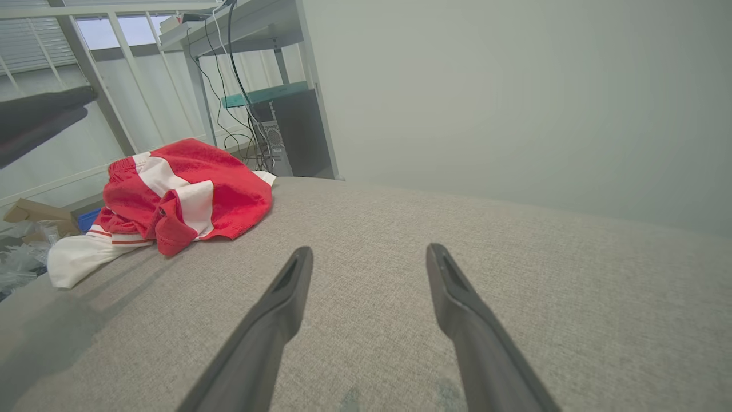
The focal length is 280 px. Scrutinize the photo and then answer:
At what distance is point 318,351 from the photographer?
0.162m

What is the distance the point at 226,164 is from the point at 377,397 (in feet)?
1.286

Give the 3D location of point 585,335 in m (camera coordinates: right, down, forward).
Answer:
(0.114, 0.055, 0.143)

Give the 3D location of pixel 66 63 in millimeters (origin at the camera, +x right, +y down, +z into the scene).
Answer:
(-1680, -936, 1495)

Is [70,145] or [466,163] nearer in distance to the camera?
[466,163]

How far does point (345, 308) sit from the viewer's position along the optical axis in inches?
7.39

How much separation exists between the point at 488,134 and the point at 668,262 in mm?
412

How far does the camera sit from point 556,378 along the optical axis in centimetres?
12.7

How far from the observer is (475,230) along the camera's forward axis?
0.254 m

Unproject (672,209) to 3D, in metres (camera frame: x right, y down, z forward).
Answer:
(0.473, -0.031, 0.417)

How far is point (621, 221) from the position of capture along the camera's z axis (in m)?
0.244

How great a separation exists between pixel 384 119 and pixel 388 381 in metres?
0.626

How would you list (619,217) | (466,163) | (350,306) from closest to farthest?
1. (350,306)
2. (619,217)
3. (466,163)

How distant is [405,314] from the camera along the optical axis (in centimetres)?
17.5

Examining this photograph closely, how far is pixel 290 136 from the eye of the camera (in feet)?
4.857

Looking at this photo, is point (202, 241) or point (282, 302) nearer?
point (282, 302)

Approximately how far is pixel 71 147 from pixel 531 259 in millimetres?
2451

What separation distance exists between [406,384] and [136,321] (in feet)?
0.703

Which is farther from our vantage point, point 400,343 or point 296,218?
point 296,218

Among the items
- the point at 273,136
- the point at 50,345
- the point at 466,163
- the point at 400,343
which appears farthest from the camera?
the point at 273,136

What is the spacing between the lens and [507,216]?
27.2cm

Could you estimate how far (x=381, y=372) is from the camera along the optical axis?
0.145 m

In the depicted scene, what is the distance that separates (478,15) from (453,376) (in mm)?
554
